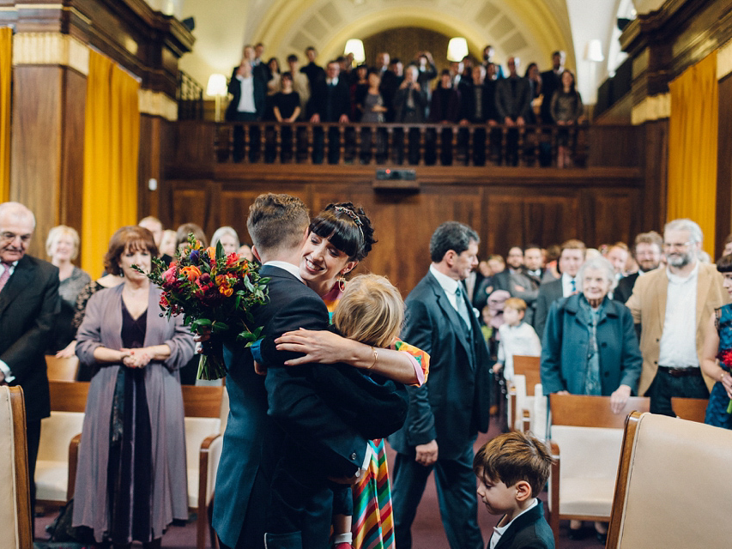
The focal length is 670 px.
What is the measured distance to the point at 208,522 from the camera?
141 inches

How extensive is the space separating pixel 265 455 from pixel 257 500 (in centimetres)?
11

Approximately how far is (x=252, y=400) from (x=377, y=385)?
1.07ft

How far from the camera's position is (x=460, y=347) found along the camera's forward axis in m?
2.88

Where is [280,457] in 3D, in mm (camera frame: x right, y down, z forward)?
(-213, 454, 1661)

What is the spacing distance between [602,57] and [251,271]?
10420 mm

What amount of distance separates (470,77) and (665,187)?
301cm

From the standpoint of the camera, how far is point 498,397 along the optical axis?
6660 mm

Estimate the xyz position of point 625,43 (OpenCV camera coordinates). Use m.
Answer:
(3.54, -3.16, 9.28)

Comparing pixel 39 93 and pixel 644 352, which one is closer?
pixel 644 352

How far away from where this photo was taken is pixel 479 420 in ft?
9.57

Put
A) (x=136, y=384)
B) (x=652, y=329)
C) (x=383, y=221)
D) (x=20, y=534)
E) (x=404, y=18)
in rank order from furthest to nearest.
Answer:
(x=404, y=18) → (x=383, y=221) → (x=652, y=329) → (x=136, y=384) → (x=20, y=534)

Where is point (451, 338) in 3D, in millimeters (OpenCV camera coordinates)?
(363, 271, 2860)

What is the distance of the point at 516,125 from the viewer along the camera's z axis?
873cm

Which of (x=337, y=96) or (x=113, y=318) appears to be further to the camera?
(x=337, y=96)

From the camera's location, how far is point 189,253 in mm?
1760

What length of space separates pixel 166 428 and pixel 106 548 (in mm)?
579

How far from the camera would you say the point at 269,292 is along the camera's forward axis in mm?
1665

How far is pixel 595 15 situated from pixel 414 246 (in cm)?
590

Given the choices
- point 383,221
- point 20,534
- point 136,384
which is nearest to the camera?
point 20,534

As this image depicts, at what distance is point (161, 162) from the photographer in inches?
352

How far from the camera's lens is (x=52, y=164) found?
253 inches

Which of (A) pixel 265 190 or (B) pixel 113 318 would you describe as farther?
(A) pixel 265 190
